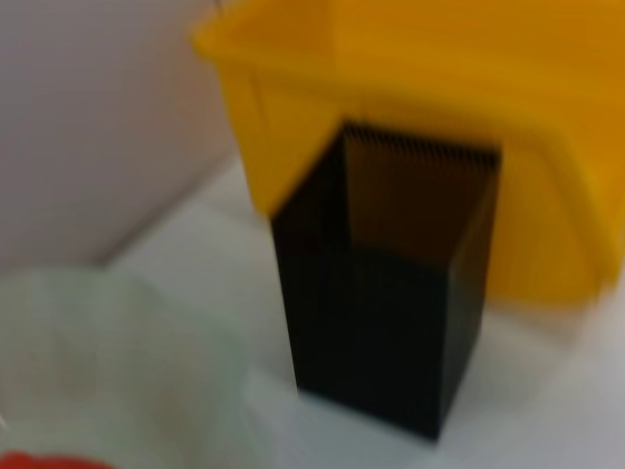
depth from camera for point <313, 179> 11.0 in
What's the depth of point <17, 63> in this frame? 12.5 in
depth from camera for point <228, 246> 16.2 in
